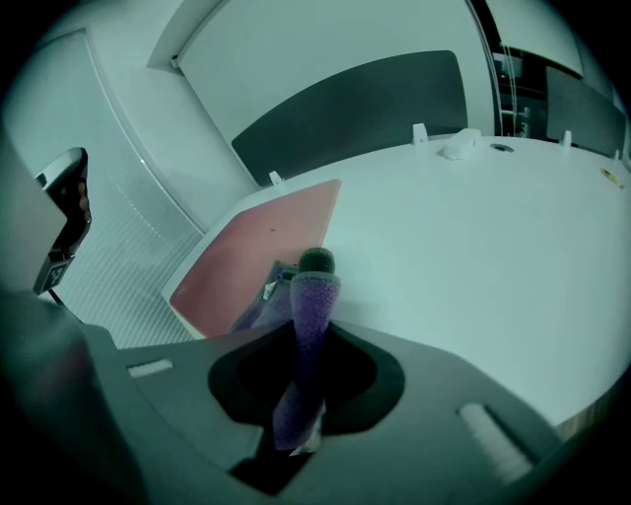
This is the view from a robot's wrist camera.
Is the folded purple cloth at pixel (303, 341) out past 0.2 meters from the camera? no
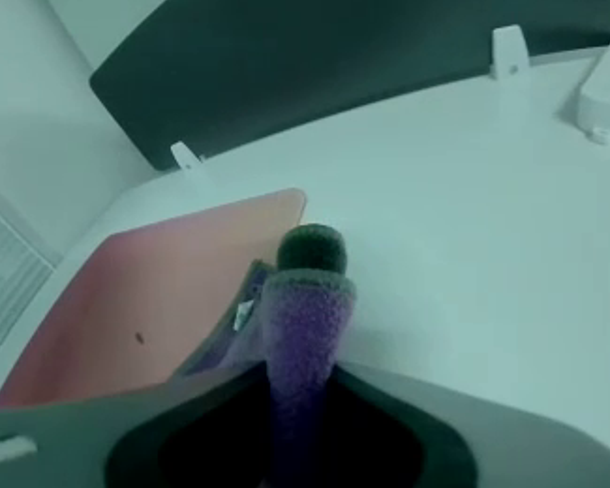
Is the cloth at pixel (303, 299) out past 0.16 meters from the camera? no
